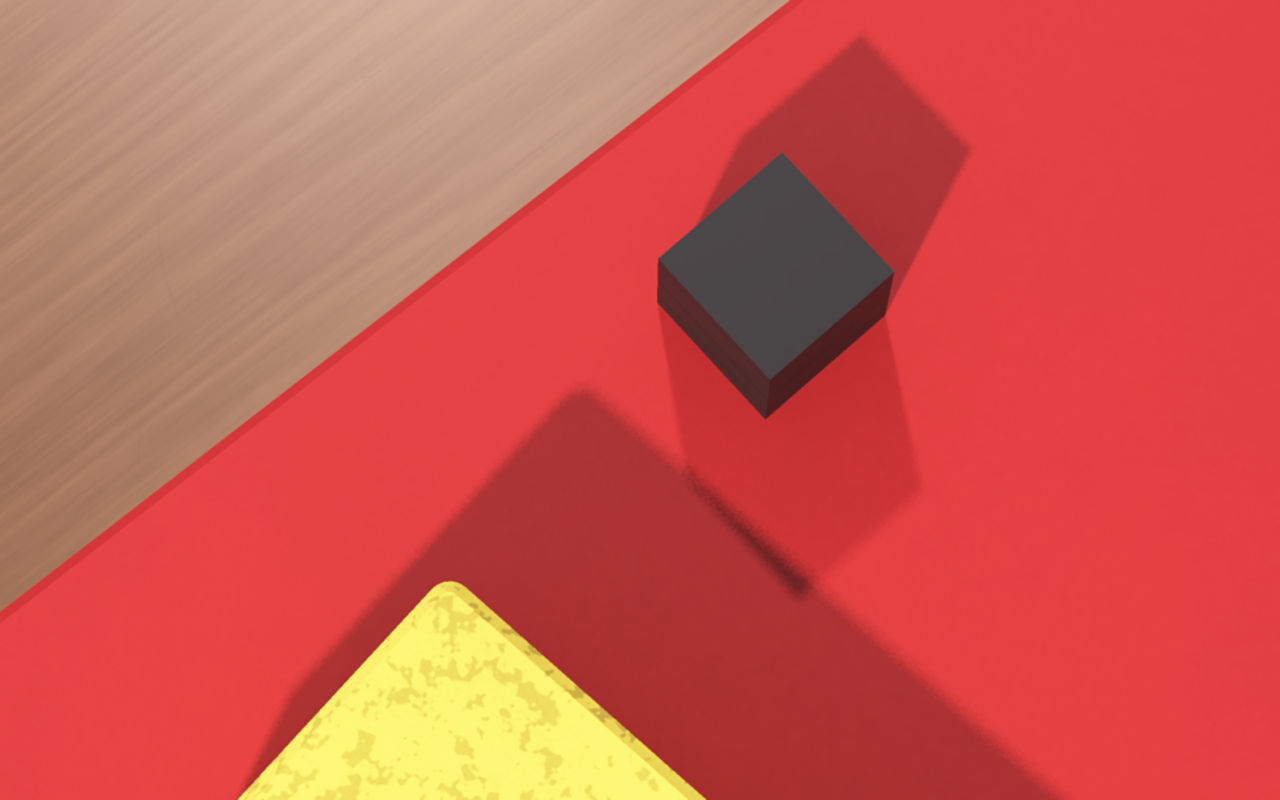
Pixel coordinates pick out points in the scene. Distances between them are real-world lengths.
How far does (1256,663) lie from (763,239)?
0.102 m

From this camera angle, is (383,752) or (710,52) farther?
(710,52)

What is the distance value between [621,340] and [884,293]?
0.044m

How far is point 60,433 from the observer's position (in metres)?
1.489

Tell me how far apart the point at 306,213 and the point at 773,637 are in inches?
31.99

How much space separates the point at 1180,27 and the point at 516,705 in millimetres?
163

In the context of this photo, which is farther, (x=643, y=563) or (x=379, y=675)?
(x=643, y=563)

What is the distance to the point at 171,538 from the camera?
715mm

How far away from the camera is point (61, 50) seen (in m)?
1.520

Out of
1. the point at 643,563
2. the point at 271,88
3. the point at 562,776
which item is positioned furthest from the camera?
the point at 271,88

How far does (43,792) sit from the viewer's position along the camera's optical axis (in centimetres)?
70.5

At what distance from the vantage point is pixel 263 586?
71.3 cm

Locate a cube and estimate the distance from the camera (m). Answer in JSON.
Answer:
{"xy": [773, 285], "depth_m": 0.698}

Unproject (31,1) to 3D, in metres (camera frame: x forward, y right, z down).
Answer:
(1.524, -0.203, -0.133)

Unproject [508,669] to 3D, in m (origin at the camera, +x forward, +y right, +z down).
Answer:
(0.670, -0.019, 0.040)

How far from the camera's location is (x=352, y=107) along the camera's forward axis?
4.973 ft

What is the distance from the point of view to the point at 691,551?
714mm

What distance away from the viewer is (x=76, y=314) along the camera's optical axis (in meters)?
1.498
